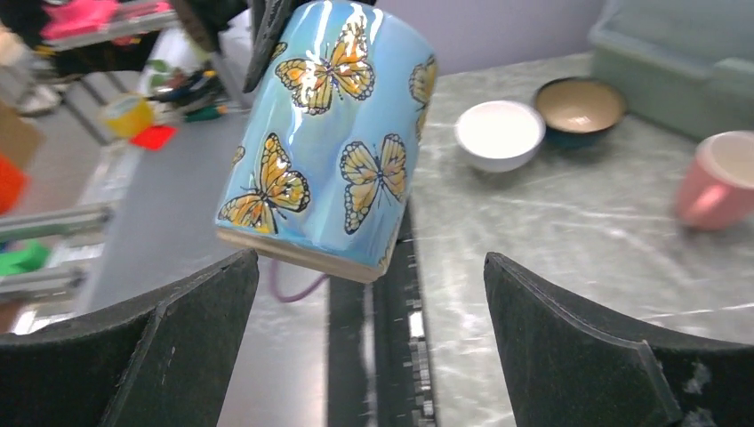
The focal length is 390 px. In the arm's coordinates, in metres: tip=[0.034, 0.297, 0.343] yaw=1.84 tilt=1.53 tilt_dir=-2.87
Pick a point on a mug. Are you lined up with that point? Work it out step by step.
Mug: pixel (312, 204)
Where the gripper would land if lowered vertically: (428, 418)
Gap right in the image ~ -0.020 m
Gap up in the image ~ 0.017 m
Image right, in the arm's axes = (cos(yaw), sin(yaw)) = (cos(1.84), sin(1.84)) = (-0.266, 0.964)
Image up, in the arm's axes = (-sin(yaw), cos(yaw)) = (-0.964, -0.266)
Move = gap right * image right + gap up * image up = -0.020 * (-0.266, 0.964) + 0.017 * (-0.964, -0.266) = (-0.011, -0.024) m
New position = tip + move = (0.034, 0.297) + (-0.011, -0.024) = (0.023, 0.273) m
Distance to move = sqrt((-0.011)**2 + (-0.024)**2) = 0.026 m
Lined up (within 0.02 m)? 0.026 >= 0.02, so no
